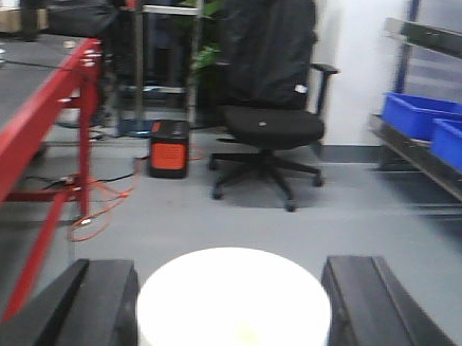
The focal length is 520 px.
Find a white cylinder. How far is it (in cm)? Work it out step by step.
Position in the image: (233, 329)
Edge pixels: (140, 333), (327, 333)
Apparent span = 327 − 140 = 187 px
Real span ≈ 3.3 cm
Distance = focal length × real span / apparent span = 520 × 3.3 / 187 = 9.2 cm
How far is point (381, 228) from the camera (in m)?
2.718
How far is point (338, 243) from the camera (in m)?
2.517
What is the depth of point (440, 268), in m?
2.385
